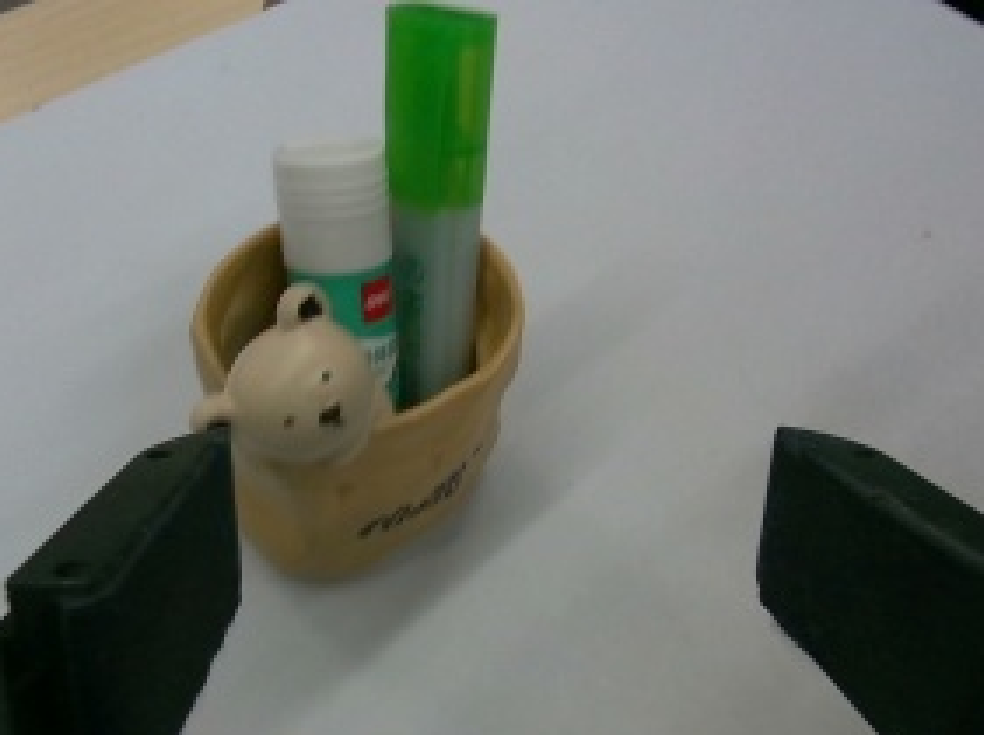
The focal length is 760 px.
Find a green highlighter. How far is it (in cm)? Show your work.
Pixel: (435, 194)
Opposite edges: (390, 202), (481, 202)
Span in the image = 481 − 390 = 91 px
Physical span ≈ 2.1 cm
Distance = focal length × physical span ÷ span in the image = 760 × 2.1 ÷ 91 = 17.5 cm
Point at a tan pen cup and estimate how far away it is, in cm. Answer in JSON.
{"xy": [376, 460], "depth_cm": 16.6}
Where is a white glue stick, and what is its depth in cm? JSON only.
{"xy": [341, 246], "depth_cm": 16.9}
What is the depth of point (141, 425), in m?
0.242
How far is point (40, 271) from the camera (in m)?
0.269
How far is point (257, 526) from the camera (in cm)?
20.1
